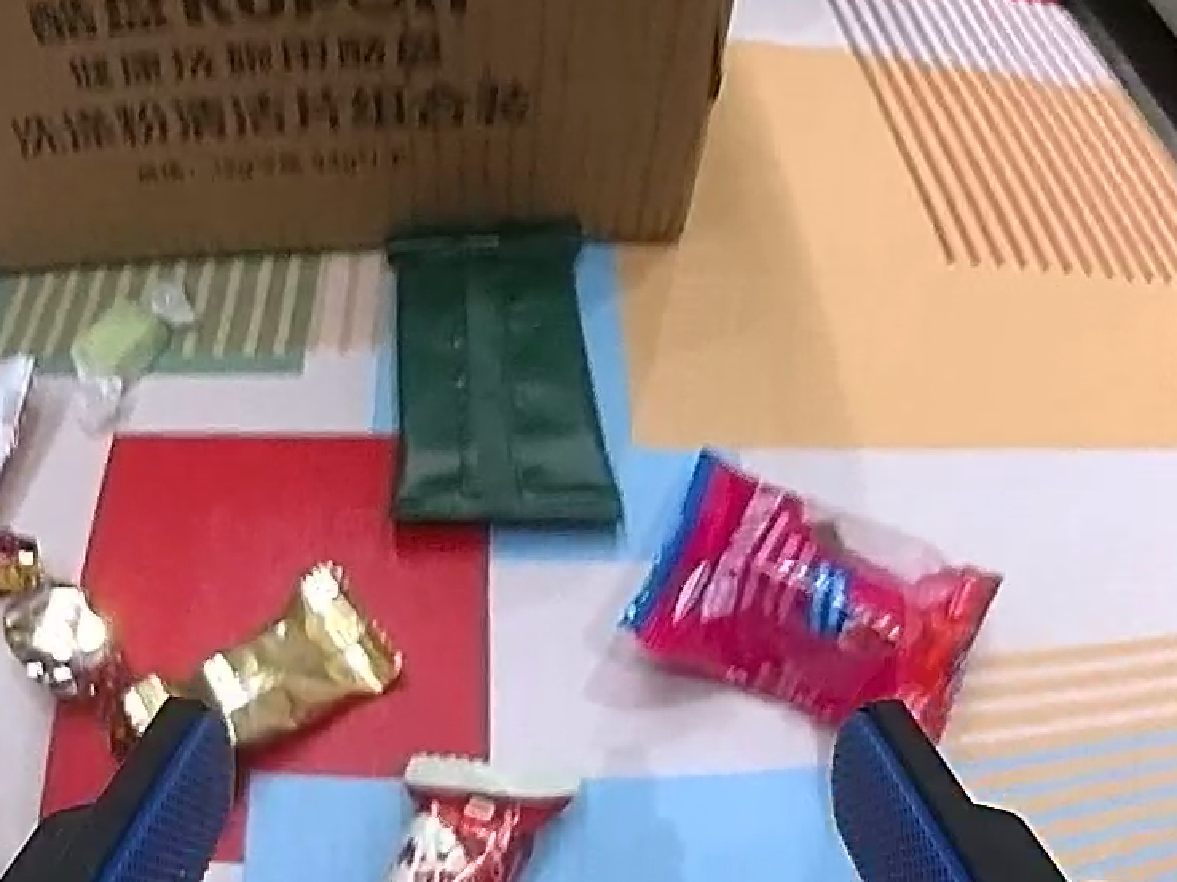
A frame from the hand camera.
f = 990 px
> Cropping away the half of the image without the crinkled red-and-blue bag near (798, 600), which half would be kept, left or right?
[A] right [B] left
[A]
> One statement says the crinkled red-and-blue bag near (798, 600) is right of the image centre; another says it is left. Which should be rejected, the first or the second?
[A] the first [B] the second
[B]
